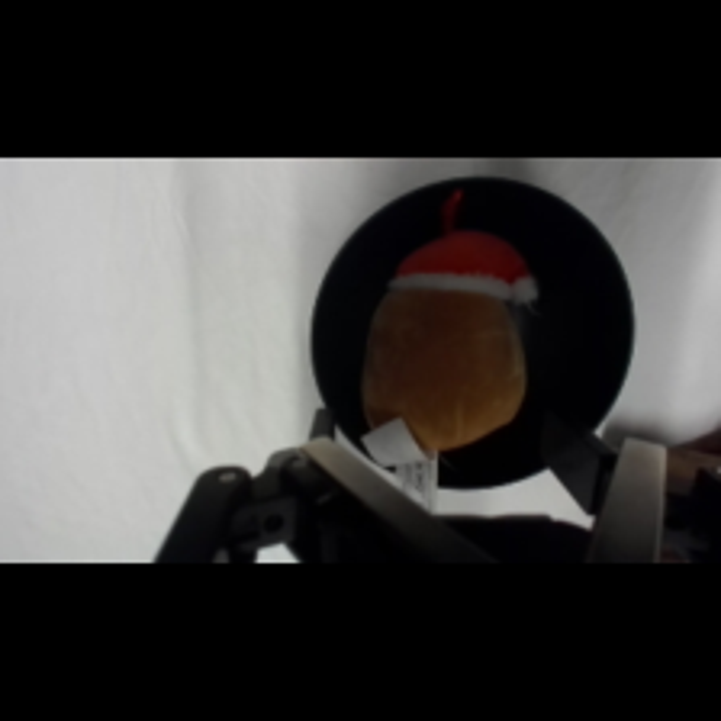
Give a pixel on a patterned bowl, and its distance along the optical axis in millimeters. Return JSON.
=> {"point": null, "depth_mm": null}
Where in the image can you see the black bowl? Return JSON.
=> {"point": [342, 329]}
